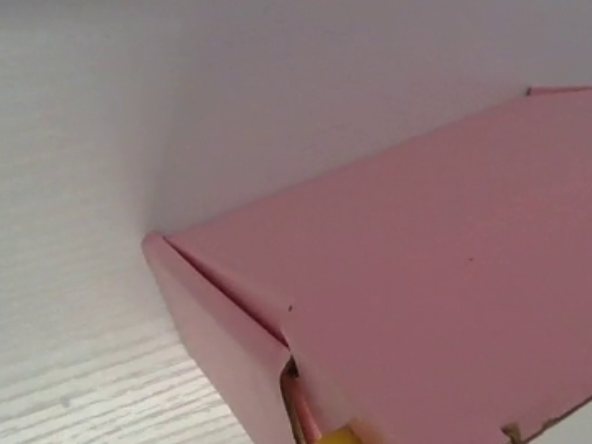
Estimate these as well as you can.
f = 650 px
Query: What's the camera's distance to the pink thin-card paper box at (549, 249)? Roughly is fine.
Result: 103 mm.
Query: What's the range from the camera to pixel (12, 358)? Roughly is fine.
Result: 182 mm.
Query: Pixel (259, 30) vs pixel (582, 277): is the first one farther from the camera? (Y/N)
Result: Y.
